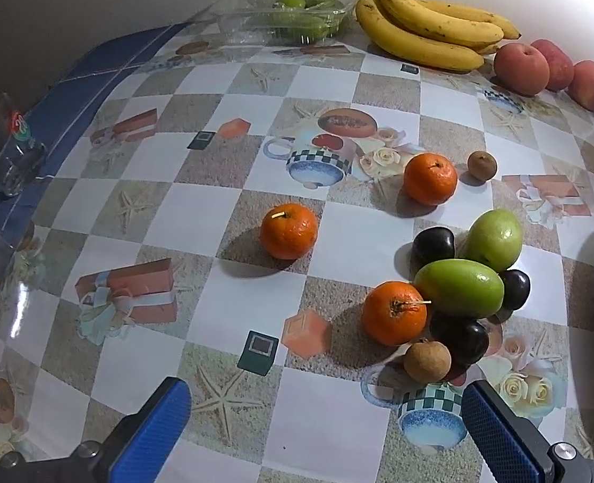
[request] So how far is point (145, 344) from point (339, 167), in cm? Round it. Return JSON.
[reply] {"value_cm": 20}
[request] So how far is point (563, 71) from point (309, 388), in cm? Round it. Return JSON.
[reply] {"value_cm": 49}
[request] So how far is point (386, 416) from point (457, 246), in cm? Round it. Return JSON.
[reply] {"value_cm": 13}
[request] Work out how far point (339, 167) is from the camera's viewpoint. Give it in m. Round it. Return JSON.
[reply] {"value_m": 0.26}
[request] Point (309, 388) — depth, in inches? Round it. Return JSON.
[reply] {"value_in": 7}
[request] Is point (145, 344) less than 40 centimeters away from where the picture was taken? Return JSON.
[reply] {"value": true}
